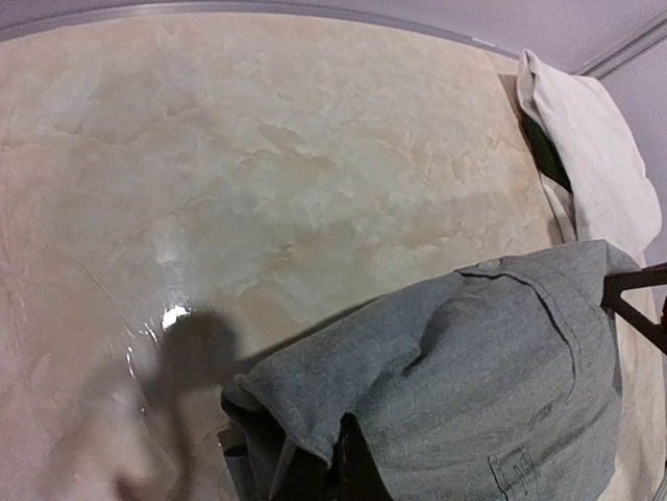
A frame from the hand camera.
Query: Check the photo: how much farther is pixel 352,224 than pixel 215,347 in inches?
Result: 1.8 in
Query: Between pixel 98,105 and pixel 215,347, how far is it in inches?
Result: 5.8 in
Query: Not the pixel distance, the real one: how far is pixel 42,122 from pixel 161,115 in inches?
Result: 2.9 in
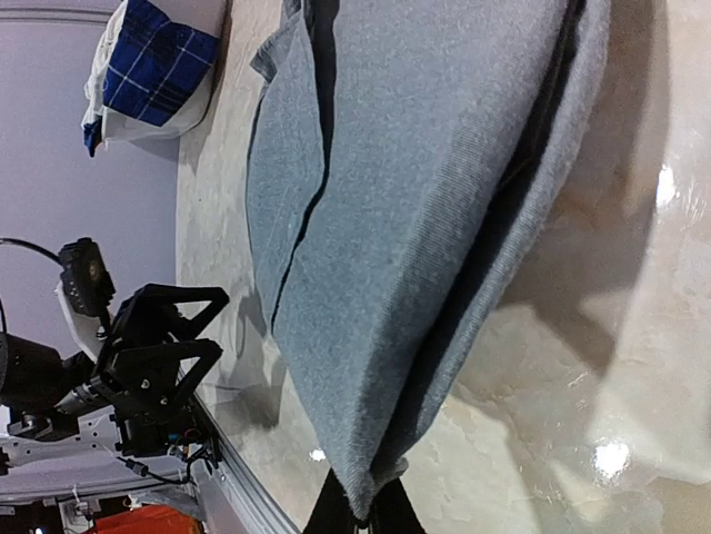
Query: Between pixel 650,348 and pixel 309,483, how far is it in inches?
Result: 10.5 in
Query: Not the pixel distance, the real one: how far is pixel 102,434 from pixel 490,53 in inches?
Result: 24.7 in
